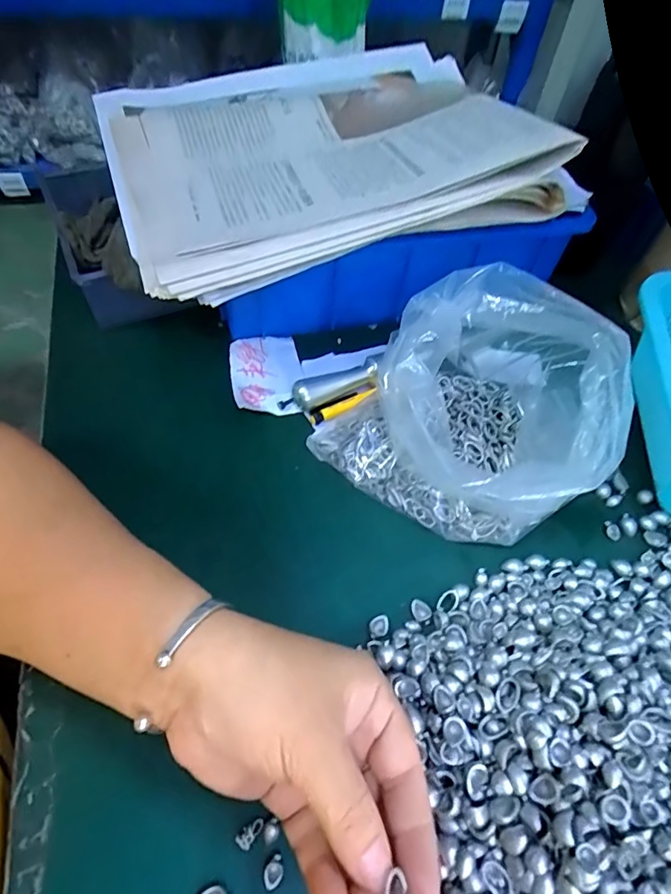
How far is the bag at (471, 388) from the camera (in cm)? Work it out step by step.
Edges: (581, 302), (419, 523)
Real span ≈ 16.8 cm
Span in the image = √((581 - 419)² + (523 - 302)²) = 274 px
Focal length ≈ 500 px
Depth = focal length × real span / span in the image = 500 × 16.8 / 274 = 30.7 cm
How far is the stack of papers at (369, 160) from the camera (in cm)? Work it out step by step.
Edges: (120, 214), (587, 141)
Real span ≈ 33.9 cm
Span in the image = √((587 - 120)² + (214 - 141)²) = 473 px
Depth = focal length × real span / span in the image = 500 × 33.9 / 473 = 35.8 cm
